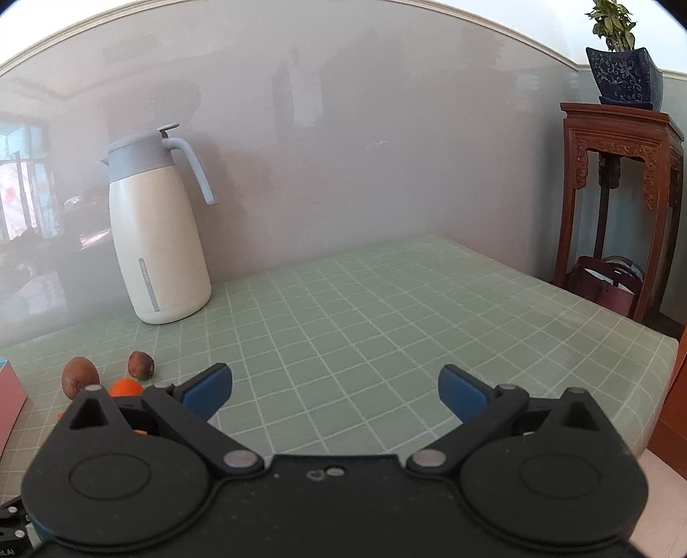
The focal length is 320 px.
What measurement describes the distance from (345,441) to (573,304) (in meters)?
0.33

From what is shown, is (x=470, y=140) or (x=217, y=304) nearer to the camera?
(x=217, y=304)

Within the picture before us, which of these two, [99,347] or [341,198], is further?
[341,198]

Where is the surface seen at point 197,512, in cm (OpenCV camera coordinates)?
(-2.3, 3.7, 4.0)

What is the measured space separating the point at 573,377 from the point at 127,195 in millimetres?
527

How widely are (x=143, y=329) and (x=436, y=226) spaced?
0.59 metres

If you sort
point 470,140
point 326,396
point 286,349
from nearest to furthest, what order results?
1. point 326,396
2. point 286,349
3. point 470,140

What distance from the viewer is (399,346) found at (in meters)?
0.31

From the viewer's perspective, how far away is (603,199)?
0.71m

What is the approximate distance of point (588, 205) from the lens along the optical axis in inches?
32.54

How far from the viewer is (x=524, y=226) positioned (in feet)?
2.56

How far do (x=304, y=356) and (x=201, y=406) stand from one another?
216 millimetres

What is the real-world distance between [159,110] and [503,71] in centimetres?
77.8

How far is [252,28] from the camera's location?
0.39 m

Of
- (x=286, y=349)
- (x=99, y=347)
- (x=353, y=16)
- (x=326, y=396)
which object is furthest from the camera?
(x=353, y=16)

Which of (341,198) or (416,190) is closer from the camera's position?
(341,198)

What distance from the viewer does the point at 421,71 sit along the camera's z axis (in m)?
0.52

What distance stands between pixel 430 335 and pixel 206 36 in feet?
1.84

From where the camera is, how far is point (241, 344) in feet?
1.12

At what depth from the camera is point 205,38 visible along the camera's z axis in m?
0.37

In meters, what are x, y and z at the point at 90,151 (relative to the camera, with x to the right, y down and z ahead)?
(-0.398, -0.227, 0.364)

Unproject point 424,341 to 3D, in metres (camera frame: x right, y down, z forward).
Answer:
(0.088, 0.050, 0.313)

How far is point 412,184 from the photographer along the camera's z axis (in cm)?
60.3
